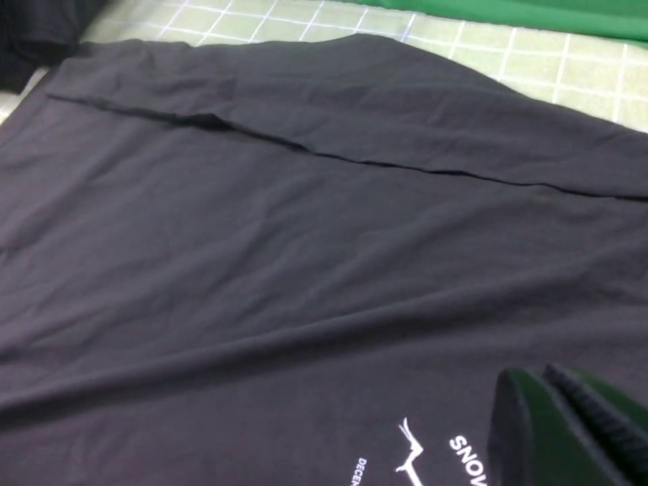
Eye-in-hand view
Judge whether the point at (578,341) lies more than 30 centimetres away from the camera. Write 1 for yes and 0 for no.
1
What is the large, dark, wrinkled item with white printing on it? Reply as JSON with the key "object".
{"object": "piece of fabric, probably a shirt"}
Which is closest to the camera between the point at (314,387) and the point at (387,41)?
the point at (314,387)
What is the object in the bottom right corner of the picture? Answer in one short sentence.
It is part of the gripper.
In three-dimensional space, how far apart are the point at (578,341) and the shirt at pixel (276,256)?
20.3 centimetres
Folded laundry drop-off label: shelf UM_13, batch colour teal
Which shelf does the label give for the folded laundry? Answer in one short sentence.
The label gives shelf UM_13.
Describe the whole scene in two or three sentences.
A large piece of dark fabric, probably a shirt, is spread over a pale yellow-green surface with a white grid pattern. It has a long fold near the top and some white printing near the bottom. A green strip runs along the top right edge, and part of a gripper shows at the bottom right.
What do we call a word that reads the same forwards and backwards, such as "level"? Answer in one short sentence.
It is called a palindrome.
